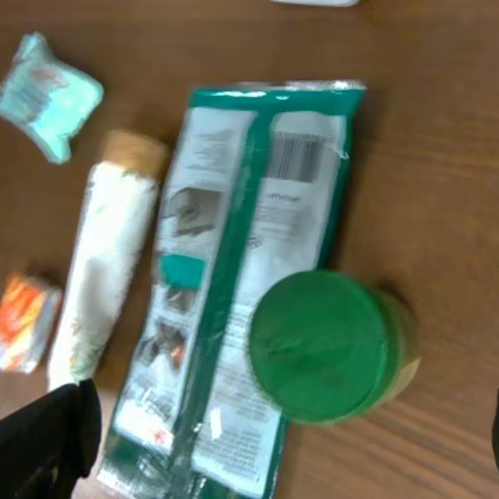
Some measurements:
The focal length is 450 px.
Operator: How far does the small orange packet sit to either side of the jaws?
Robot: left: 22.5 cm
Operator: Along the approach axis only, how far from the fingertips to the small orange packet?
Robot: roughly 22.7 cm
